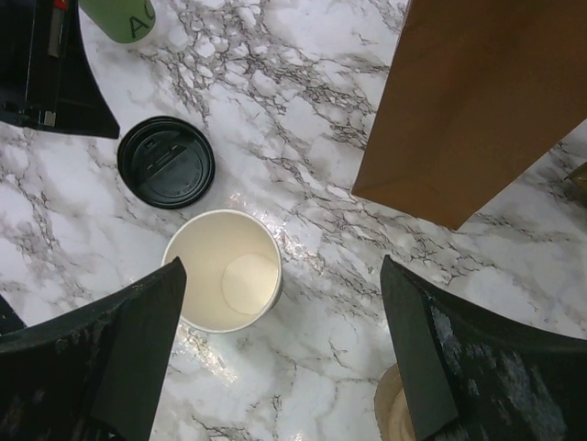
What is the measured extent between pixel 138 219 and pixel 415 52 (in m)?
0.326

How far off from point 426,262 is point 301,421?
189mm

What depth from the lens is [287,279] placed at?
359 millimetres

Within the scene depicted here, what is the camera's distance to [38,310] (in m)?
0.375

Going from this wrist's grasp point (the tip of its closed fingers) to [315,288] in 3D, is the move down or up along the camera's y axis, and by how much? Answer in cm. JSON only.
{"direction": "down", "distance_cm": 4.5}

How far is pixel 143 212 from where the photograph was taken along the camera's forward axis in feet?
1.287

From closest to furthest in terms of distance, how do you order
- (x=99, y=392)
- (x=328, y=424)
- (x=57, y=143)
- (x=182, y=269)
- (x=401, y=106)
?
(x=99, y=392), (x=182, y=269), (x=401, y=106), (x=328, y=424), (x=57, y=143)

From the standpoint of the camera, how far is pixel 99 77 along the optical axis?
1.460 feet

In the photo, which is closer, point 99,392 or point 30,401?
point 30,401

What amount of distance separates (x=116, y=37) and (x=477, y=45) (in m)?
0.422

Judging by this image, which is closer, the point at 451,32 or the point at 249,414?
the point at 451,32

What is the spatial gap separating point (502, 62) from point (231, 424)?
1.137 ft

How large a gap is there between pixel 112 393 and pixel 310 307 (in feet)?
0.881

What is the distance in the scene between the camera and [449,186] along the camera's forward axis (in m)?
0.292

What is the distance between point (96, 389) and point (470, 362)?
0.084 metres

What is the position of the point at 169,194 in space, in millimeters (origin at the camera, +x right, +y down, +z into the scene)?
(-130, -29, 369)

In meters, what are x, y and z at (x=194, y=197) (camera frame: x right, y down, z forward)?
(-0.102, -0.025, 0.364)

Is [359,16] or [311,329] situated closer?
[311,329]

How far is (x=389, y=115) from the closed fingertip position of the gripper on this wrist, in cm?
12.9

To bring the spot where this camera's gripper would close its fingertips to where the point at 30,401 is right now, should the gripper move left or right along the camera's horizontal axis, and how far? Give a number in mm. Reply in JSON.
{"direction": "left", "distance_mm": 42}

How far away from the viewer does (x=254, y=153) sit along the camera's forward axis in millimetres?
398

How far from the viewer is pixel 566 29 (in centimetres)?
14.6

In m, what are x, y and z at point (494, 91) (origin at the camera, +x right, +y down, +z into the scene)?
(0.108, -0.071, 0.194)

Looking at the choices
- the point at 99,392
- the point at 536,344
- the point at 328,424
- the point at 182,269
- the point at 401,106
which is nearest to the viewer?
the point at 536,344

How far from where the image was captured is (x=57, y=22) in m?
0.230

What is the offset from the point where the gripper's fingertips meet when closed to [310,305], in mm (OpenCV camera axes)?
(20, 61, 201)

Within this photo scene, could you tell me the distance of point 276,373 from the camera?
337 mm
